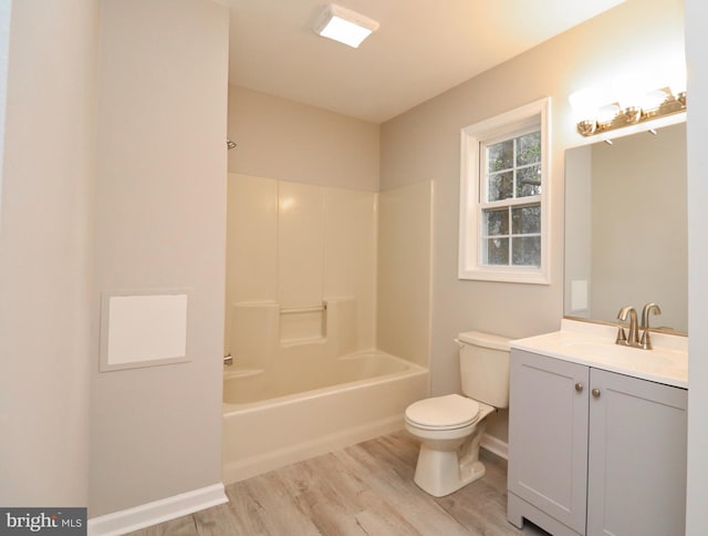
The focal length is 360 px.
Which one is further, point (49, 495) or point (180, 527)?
point (180, 527)

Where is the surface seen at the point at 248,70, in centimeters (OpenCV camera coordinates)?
(-74, -139, 250)

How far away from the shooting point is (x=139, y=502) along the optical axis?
1699 mm

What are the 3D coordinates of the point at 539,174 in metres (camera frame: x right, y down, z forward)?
(1.18, -0.59, 2.26)

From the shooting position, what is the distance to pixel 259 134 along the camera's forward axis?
9.46 feet

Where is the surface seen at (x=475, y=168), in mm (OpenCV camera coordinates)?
(891, -728, 2615)

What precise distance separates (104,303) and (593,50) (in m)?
2.78

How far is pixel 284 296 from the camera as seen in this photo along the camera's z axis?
304cm

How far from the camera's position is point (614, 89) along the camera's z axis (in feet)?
5.94

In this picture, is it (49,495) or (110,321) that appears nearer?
(49,495)

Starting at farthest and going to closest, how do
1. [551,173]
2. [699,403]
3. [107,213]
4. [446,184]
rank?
[446,184] > [551,173] > [107,213] > [699,403]

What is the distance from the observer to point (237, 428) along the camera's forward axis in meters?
2.05

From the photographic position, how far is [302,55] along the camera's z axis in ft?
7.59

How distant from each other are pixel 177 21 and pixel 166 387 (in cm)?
181

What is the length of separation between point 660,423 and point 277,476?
188 cm

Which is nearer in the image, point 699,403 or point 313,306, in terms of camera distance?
point 699,403

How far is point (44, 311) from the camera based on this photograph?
0.86m

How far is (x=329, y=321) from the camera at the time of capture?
10.5 feet

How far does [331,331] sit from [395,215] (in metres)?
1.21

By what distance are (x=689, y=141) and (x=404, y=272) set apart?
2.24m

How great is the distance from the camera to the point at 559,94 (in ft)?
6.73

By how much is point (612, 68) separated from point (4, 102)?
7.88 feet

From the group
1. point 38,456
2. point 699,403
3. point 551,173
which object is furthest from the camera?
point 551,173
